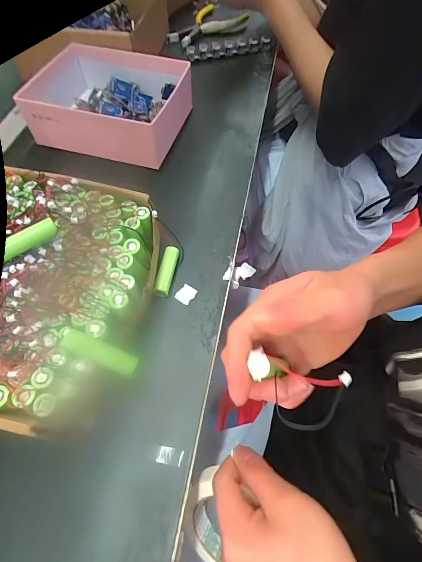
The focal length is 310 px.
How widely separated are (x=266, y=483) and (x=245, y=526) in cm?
3.1

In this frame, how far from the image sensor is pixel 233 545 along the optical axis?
191 mm

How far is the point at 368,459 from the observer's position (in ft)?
0.951

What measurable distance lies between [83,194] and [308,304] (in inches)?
8.64

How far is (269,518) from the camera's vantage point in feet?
0.646

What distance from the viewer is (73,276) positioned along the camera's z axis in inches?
9.17

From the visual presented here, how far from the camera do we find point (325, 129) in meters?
0.497

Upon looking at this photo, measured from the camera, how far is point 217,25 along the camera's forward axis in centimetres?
50.0

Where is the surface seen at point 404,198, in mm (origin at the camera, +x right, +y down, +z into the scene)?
(416, -178, 669)

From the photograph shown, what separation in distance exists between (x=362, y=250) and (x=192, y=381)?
1.811ft

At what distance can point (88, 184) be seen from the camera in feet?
0.931

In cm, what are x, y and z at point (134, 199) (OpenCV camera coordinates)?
(-6.9, -7.4, 28.2)

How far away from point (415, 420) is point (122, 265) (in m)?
0.251

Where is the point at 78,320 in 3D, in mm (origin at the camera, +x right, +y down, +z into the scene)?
(-95, 28, 222)

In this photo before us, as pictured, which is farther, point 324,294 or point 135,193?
point 135,193

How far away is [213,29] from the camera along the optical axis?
0.505 m

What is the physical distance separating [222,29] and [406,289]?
0.509m

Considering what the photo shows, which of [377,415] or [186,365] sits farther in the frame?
[377,415]

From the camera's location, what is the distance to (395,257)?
259 mm

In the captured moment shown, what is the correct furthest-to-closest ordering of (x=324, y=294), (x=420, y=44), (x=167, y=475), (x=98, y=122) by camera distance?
1. (x=420, y=44)
2. (x=98, y=122)
3. (x=167, y=475)
4. (x=324, y=294)

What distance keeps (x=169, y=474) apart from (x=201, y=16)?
0.659m

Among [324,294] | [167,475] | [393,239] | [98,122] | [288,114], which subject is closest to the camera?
[324,294]
